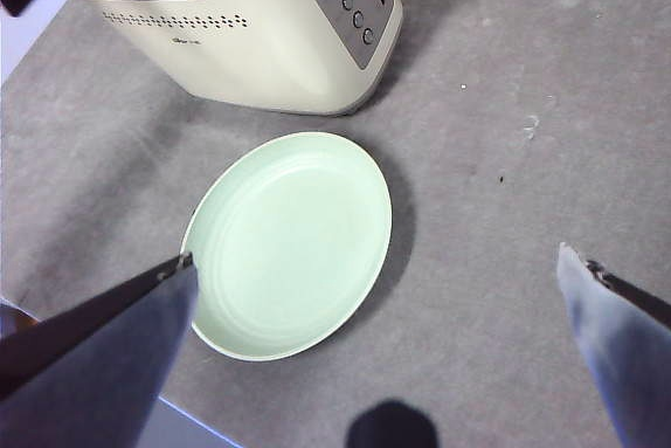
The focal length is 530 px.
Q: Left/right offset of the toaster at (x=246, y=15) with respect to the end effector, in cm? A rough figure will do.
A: 10 centimeters left
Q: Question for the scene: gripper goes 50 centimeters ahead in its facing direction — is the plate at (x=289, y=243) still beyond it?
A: no
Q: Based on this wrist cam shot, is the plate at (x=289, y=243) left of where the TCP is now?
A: yes
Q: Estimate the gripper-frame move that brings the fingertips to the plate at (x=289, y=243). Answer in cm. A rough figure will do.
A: 8 centimeters left, 16 centimeters down, 28 centimeters forward
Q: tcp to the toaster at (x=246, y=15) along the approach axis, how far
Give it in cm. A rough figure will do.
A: 28 centimeters
